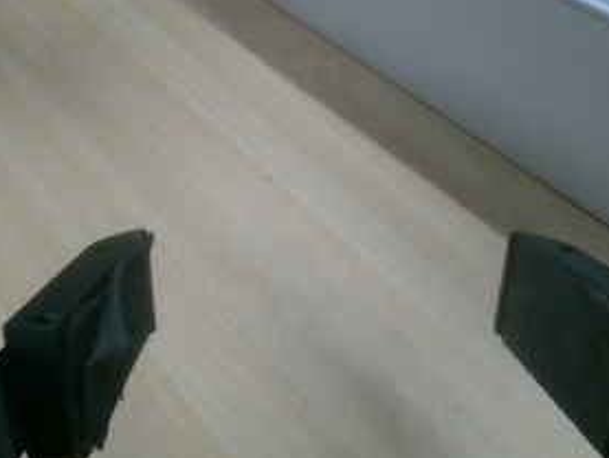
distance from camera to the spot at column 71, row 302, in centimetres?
6.7 cm from the camera.
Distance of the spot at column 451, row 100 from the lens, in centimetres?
Somewhere near 19.5 cm.
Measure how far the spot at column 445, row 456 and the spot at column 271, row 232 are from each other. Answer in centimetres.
Estimated: 9.7 cm.
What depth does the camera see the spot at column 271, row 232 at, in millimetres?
About 187 mm from the camera.
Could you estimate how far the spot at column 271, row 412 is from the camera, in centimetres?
Looks like 15.7 cm.
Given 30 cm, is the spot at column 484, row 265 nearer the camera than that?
yes
